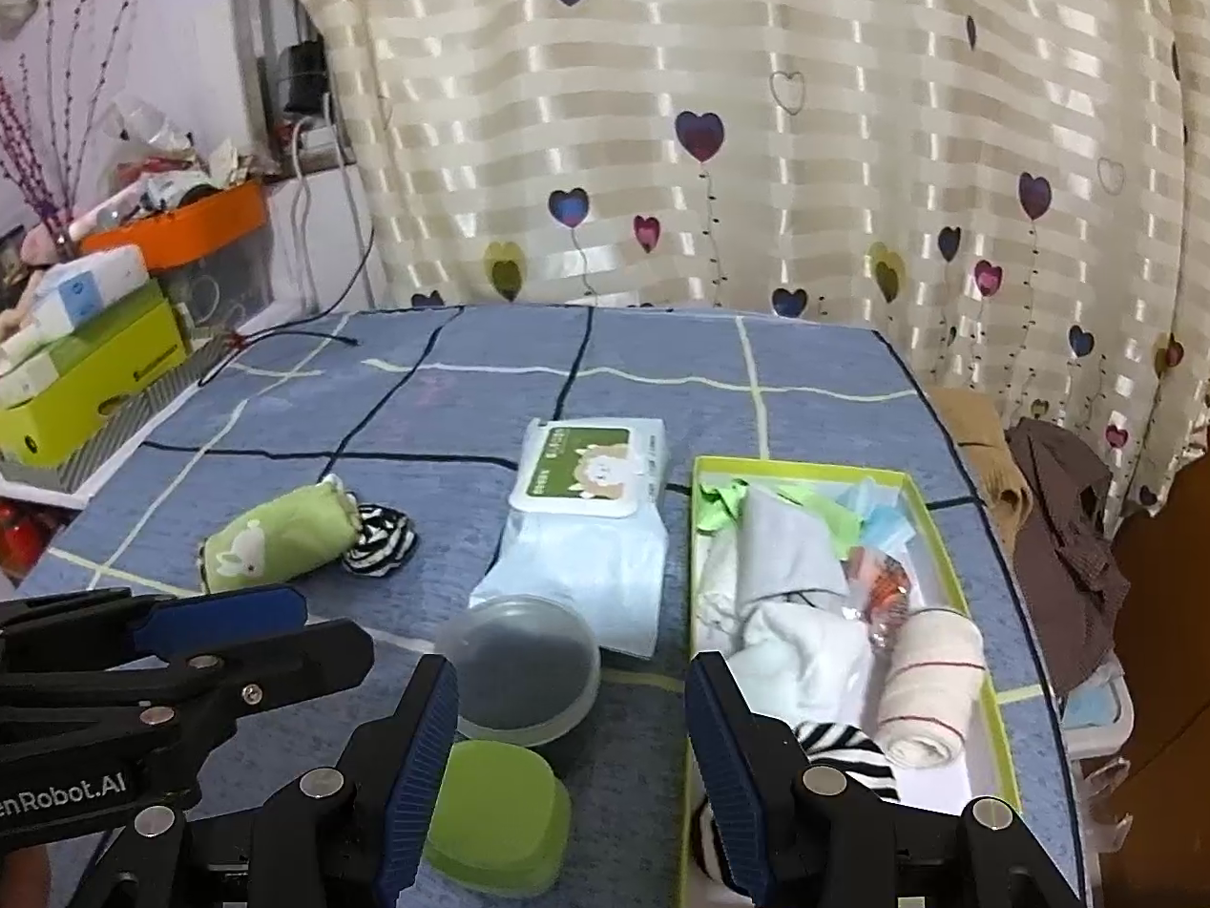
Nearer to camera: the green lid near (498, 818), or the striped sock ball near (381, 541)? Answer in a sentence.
The closer one is the green lid.

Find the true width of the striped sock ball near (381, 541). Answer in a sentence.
That'd be about 0.035 m.

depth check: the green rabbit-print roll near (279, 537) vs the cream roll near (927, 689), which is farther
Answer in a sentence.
That would be the green rabbit-print roll.

